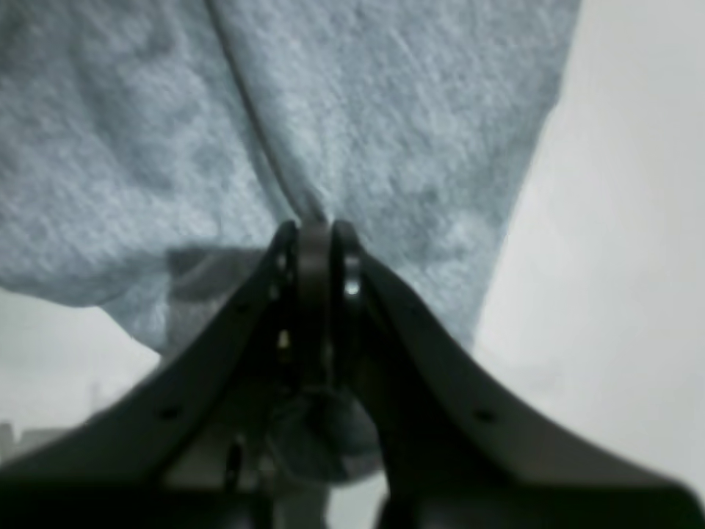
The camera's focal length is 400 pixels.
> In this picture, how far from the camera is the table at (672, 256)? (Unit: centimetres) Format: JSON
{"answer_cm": 18.6}
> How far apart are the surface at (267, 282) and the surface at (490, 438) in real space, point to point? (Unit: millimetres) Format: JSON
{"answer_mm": 56}
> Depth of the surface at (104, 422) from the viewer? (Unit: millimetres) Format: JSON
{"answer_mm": 51}
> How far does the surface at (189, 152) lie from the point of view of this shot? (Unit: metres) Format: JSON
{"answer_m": 0.123}
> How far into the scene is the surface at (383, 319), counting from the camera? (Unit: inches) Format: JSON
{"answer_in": 3.3}
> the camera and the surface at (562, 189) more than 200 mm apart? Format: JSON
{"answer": false}
